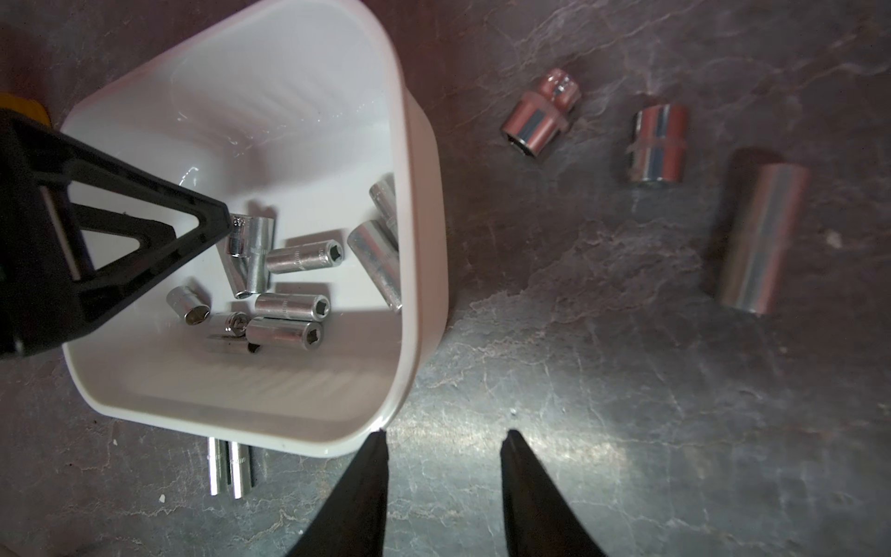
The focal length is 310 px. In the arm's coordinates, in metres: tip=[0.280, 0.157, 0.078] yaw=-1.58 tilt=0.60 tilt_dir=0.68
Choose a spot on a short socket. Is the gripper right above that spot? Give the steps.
Short socket: pixel (244, 236)
Spot straight below the gripper: (496, 380)
Error right in the picture ~ -0.164 m
Error up in the picture ~ 0.072 m
Picture right, in the arm's axes = (cos(yaw), sin(yaw)) = (cos(-1.58), sin(-1.58)) = (-0.009, -1.000)
Picture up, in the arm's axes = (-sin(yaw), cos(yaw)) = (1.000, -0.009)
Move = error right * picture right + error up * picture up = -0.164 * (-0.009, -1.000) + 0.072 * (1.000, -0.009) = (0.073, 0.163) m
New position = tip + move = (0.280, 0.157) + (0.073, 0.163) = (0.353, 0.320) m
Distance to move = sqrt(0.073**2 + 0.163**2) = 0.179 m
Lined up (within 0.02 m)? 0.179 >= 0.02, so no
